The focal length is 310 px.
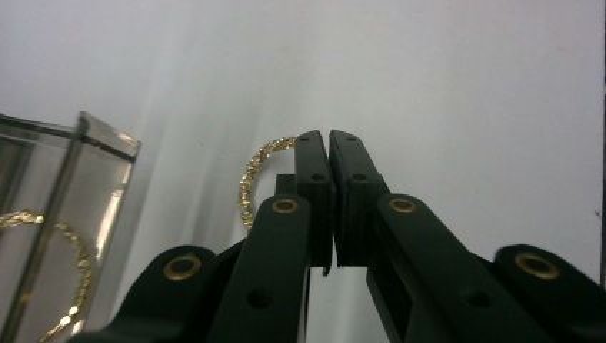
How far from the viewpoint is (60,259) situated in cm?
13.4

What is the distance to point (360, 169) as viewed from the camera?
89 millimetres

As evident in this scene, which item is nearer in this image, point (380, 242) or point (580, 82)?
point (380, 242)

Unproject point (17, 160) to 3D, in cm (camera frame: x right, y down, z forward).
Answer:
(-12.9, -0.5, 13.9)

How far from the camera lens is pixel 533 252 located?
61 millimetres

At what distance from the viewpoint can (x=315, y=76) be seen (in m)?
0.145

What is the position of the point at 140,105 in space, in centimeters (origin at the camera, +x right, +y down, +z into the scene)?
(-7.7, -3.2, 14.7)

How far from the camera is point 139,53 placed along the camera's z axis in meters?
0.153

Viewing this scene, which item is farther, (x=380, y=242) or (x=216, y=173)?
(x=216, y=173)

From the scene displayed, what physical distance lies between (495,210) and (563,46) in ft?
0.276

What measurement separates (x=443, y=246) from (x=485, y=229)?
0.081m

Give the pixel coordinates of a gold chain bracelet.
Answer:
(249, 180)

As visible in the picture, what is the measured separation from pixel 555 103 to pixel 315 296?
5.25 inches

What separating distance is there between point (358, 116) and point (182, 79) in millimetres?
86

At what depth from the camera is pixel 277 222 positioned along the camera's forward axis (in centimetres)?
7.1

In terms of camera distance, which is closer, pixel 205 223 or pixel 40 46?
pixel 205 223

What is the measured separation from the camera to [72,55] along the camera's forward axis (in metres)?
0.155

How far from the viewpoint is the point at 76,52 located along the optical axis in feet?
0.510
